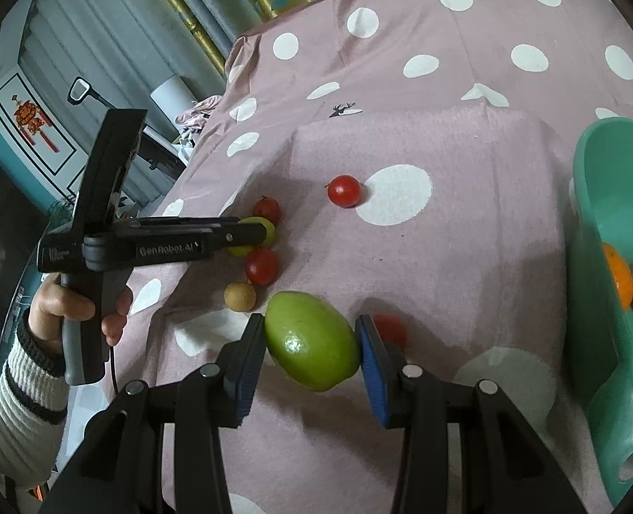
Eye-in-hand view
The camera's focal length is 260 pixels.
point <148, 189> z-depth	185 cm
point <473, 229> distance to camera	15 cm
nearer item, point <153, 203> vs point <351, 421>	point <351, 421>
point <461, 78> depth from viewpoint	27 cm
